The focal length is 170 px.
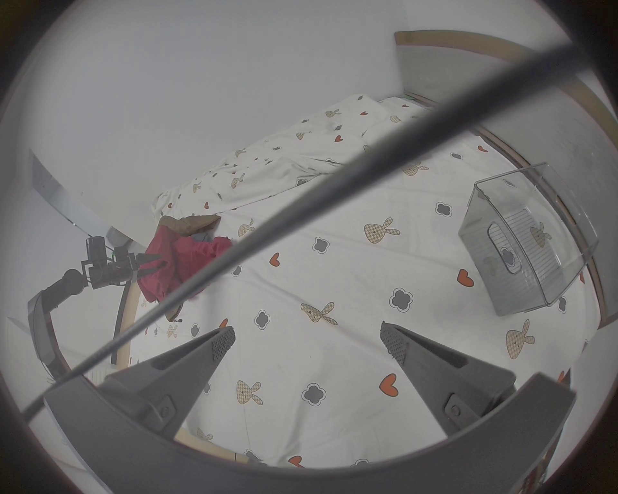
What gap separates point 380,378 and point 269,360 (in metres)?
0.242

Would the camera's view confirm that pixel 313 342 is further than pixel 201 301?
No

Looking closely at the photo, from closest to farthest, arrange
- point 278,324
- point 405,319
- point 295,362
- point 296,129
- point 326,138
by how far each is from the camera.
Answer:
point 405,319 < point 295,362 < point 278,324 < point 326,138 < point 296,129

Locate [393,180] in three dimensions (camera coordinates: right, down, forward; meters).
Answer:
(0.257, -0.202, 0.451)

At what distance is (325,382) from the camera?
10.70 inches

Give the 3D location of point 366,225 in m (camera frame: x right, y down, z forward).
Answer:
(0.149, -0.054, 0.413)

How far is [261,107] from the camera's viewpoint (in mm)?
774

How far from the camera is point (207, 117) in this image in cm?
75.0

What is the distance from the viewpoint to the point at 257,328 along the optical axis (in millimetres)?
387

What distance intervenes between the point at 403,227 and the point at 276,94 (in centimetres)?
97.5

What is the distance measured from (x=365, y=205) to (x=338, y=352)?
1.229ft

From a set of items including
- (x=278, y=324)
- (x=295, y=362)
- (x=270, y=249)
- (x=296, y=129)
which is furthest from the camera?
(x=296, y=129)

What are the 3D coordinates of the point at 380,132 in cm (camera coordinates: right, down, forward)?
(25.8, -40.8, 49.8)

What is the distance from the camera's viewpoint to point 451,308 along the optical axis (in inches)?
9.80

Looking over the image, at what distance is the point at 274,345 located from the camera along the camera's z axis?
350 millimetres

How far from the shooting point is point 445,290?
0.269 metres

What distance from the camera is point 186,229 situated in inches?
22.91

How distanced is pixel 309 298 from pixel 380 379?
225 millimetres

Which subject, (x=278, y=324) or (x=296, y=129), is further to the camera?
(x=296, y=129)

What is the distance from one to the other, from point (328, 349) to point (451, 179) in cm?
55.6

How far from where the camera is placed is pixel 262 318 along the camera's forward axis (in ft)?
1.297

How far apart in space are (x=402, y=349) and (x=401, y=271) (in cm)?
29.2

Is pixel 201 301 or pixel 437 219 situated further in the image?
pixel 201 301
